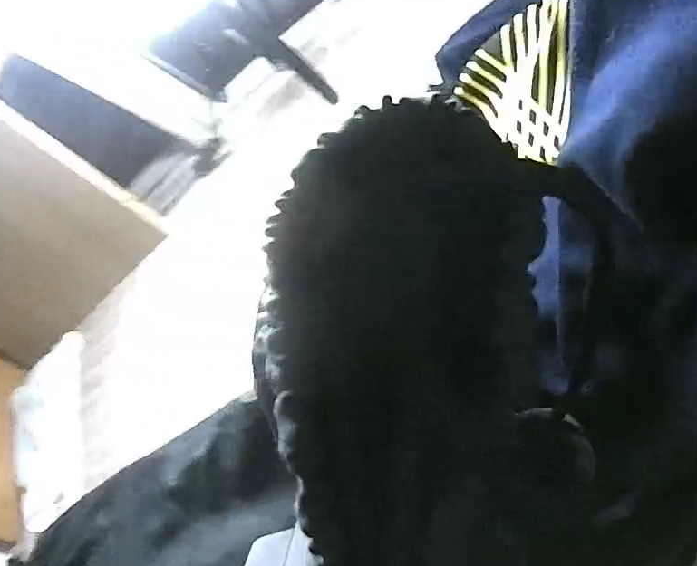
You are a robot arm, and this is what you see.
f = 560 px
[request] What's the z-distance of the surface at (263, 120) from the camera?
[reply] around 29.0 inches
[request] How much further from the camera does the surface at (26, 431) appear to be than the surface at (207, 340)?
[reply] around 13.3 inches
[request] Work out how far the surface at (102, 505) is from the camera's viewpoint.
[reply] around 26.8 inches
